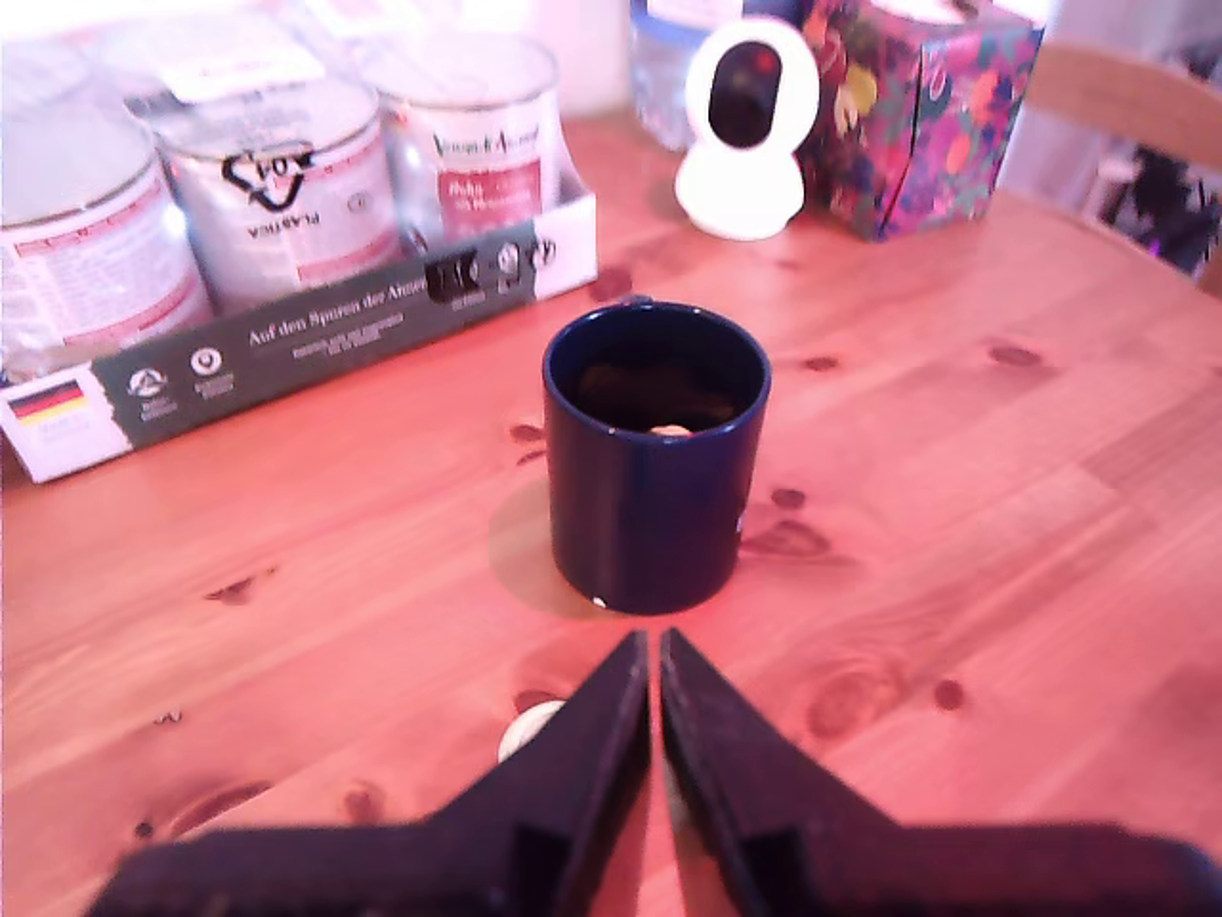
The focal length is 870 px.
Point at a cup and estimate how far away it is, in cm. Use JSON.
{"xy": [653, 497], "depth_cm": 30.4}
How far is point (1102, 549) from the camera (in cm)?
37.8
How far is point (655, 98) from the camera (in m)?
0.65
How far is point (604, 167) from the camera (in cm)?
63.2
